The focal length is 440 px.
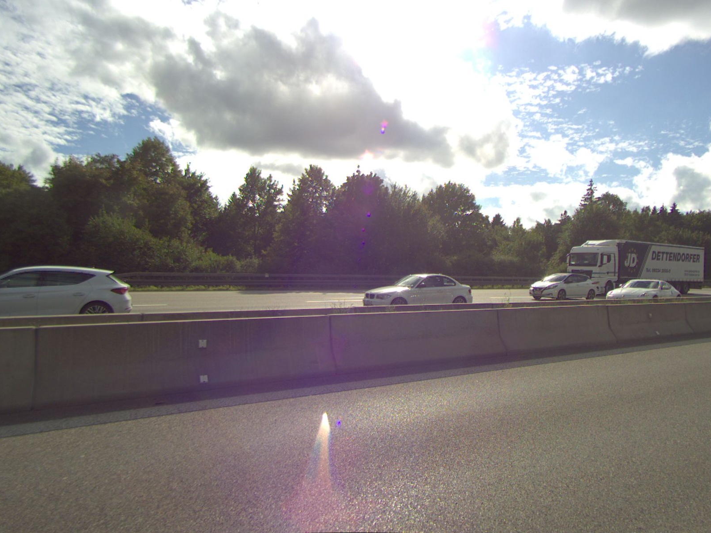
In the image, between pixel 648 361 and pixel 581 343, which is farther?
pixel 581 343

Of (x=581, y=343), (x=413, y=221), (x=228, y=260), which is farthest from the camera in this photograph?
(x=413, y=221)

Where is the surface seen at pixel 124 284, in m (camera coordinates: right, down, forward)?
(-5.69, 0.41, 10.79)

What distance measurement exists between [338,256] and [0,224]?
24526 mm

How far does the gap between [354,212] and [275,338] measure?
118 feet

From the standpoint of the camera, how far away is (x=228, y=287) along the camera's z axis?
89.6ft

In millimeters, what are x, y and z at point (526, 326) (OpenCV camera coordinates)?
(3363, 1128, 8553)

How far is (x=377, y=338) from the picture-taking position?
6.78m

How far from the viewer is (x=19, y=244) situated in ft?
91.1

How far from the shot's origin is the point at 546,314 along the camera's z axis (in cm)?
891

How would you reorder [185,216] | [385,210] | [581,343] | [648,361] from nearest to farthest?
[648,361]
[581,343]
[185,216]
[385,210]

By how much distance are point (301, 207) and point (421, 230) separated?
13.7 meters

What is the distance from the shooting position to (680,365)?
23.5 ft

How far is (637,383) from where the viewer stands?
599 cm

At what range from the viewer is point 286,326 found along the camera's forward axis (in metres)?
6.07

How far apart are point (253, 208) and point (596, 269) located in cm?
3842

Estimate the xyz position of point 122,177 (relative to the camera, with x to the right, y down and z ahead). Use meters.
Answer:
(-18.54, -6.86, 34.96)

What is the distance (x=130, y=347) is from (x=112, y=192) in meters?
35.9

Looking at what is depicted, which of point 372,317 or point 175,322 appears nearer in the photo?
point 175,322

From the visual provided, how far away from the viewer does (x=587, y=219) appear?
5967 centimetres

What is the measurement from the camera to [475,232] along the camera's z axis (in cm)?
5879

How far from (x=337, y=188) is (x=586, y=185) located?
181 ft
